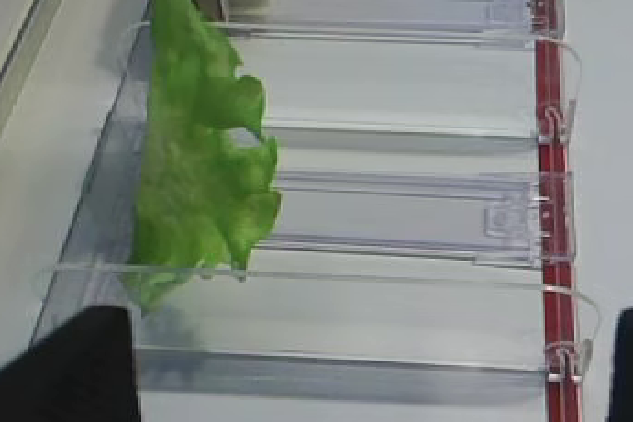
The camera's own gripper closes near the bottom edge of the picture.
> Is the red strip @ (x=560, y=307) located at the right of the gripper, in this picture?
yes
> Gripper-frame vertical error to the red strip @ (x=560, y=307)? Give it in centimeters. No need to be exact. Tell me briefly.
Shift 9 cm down.
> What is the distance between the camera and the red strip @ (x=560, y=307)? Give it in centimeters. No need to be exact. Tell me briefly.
The camera is 32 cm from the red strip @ (x=560, y=307).
